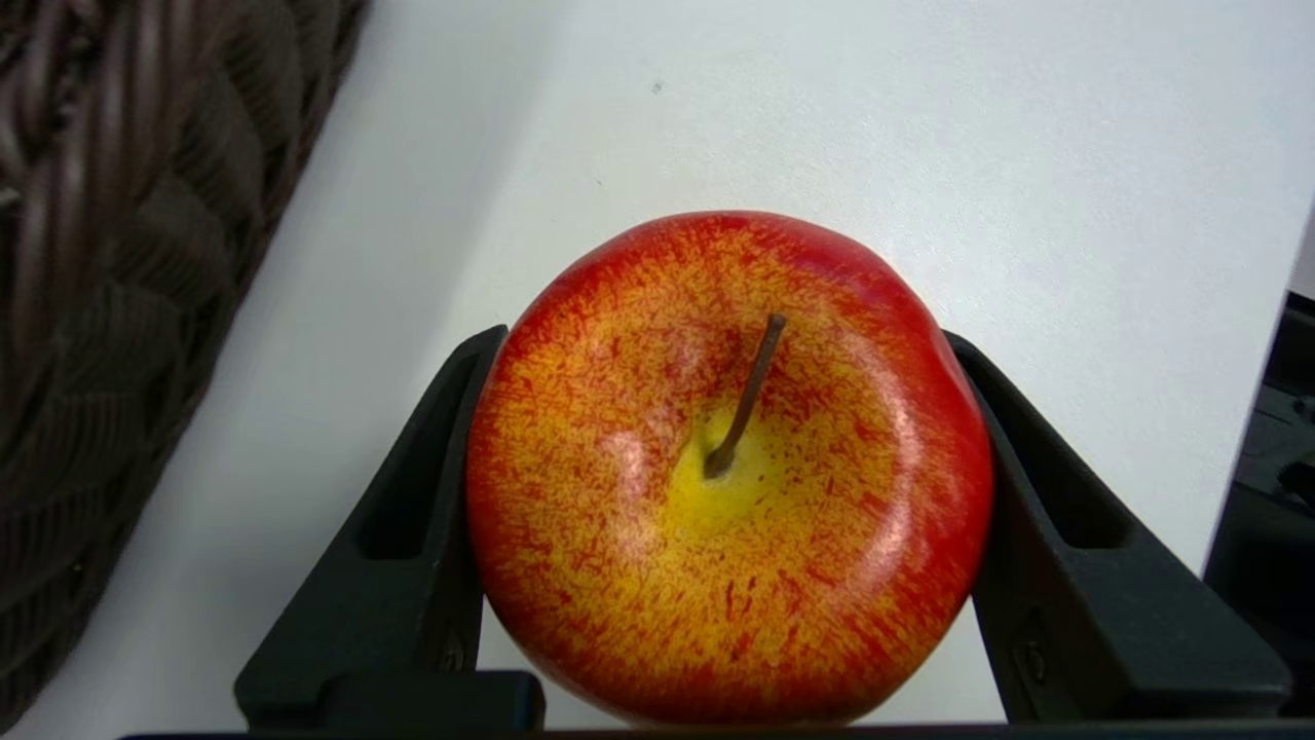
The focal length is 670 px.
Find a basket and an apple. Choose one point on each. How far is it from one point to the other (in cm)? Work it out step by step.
Basket: pixel (166, 94), depth ≈ 8.8 cm
Apple: pixel (733, 587), depth ≈ 7.3 cm
Difference in the image plane ≈ 9.7 cm
Depth difference = 8.8 − 7.3 = 1.5 cm
Distance = √(difference in the image plane² + depth difference²) = √(9.7² + 1.5²) = 9.8 cm
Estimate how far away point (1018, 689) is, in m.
0.08
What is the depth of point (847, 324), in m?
0.08
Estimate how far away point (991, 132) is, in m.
0.19
